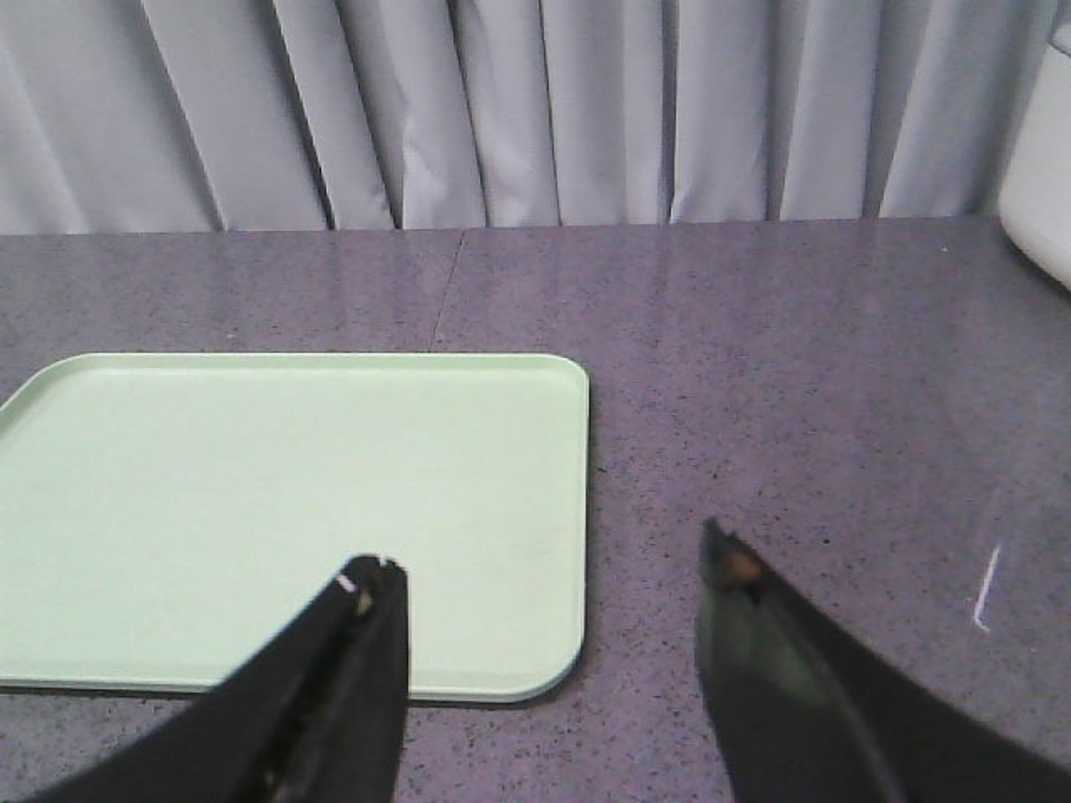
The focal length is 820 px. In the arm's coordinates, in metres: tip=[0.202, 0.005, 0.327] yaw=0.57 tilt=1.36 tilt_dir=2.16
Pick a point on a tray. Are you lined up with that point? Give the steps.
Tray: at (188, 494)
Going straight down, the gripper lands: below the picture
Gap right in the picture ~ -0.216 m
Gap up in the picture ~ 0.278 m
Picture right, in the arm's axes = (cos(yaw), sin(yaw)) = (cos(0.57), sin(0.57)) = (0.842, 0.540)
Picture up, in the arm's axes = (-sin(yaw), cos(yaw)) = (-0.540, 0.842)
Move = gap right * picture right + gap up * picture up = -0.216 * (0.842, 0.540) + 0.278 * (-0.540, 0.842) = (-0.332, 0.117) m
Goal = tip + move = (0.202, 0.005) + (-0.332, 0.117) = (-0.130, 0.122) m
Distance to move = sqrt((-0.332)**2 + 0.117**2) = 0.352 m
Lined up (within 0.02 m)? 0.352 >= 0.02, so no
